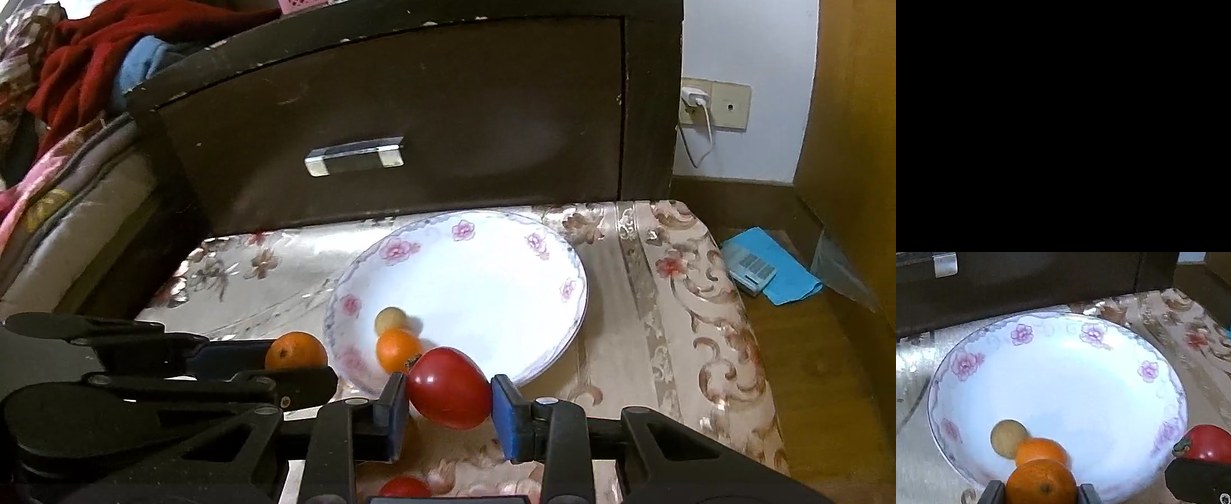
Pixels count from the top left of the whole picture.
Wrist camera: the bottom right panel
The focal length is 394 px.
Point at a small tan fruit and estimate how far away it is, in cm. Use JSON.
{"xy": [1007, 437], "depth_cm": 25.4}
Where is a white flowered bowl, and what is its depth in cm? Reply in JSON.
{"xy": [1108, 382], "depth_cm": 31.6}
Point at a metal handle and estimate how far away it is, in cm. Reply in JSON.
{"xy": [900, 276], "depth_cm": 28.0}
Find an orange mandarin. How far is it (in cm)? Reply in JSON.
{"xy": [1041, 497], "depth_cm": 14.2}
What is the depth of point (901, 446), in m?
0.278
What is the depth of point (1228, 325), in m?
0.893
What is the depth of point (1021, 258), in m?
0.324
